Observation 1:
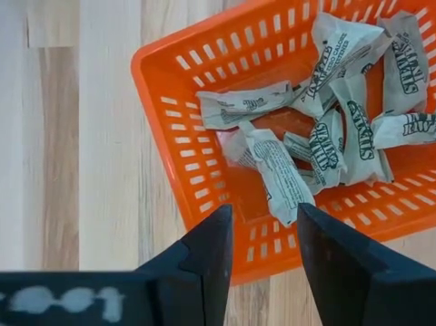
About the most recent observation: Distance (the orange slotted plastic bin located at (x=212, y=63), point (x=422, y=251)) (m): 0.16
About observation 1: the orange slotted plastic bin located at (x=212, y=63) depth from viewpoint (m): 0.15
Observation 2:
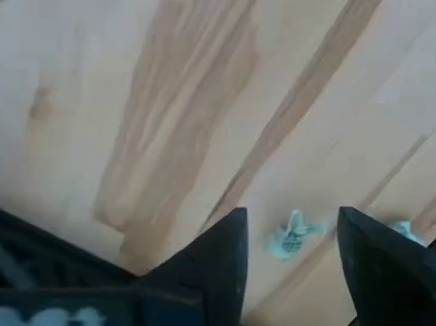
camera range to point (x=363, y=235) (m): 0.08
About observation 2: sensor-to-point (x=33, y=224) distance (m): 0.28
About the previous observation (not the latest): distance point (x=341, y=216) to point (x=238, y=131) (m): 0.07
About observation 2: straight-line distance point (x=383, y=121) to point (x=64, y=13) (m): 0.20
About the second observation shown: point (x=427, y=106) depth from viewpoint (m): 0.19
